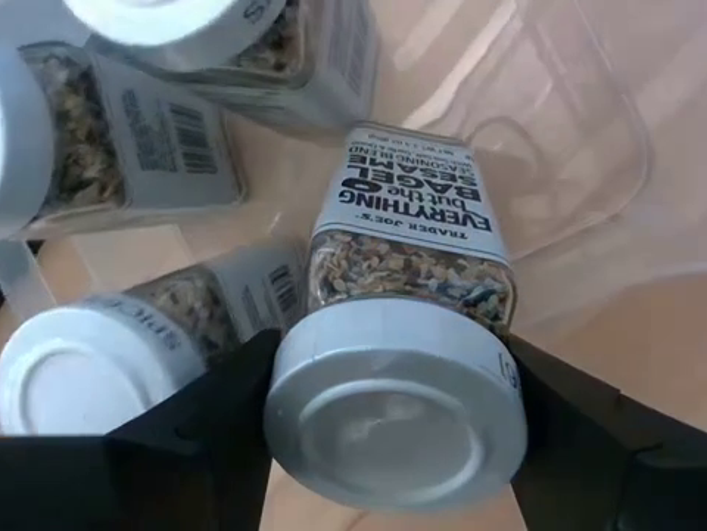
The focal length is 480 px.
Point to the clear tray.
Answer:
[586, 133]

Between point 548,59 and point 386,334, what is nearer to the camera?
point 386,334

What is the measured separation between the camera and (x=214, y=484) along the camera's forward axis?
6.1cm

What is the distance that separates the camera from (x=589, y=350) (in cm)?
17.6

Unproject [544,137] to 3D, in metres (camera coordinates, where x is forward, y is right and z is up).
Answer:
(0.168, 0.065, 0.044)

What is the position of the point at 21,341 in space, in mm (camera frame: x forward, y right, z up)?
(88, -65, -15)

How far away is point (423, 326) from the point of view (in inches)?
2.90

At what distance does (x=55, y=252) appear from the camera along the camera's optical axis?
0.692ft

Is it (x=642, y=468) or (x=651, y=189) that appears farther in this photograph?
(x=651, y=189)

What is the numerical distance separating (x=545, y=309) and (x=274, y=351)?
0.395ft

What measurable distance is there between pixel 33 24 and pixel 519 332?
234 millimetres

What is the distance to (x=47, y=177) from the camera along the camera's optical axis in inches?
3.55

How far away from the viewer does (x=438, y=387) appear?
73mm

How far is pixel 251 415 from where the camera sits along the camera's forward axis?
0.076 metres

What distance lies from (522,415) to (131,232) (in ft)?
0.591

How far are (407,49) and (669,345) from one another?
13.8 centimetres

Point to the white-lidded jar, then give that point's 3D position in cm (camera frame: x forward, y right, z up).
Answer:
(402, 332), at (7.3, 0.7, -1.0)

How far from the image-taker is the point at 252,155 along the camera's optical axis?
18.6cm

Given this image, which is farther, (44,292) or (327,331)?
(44,292)
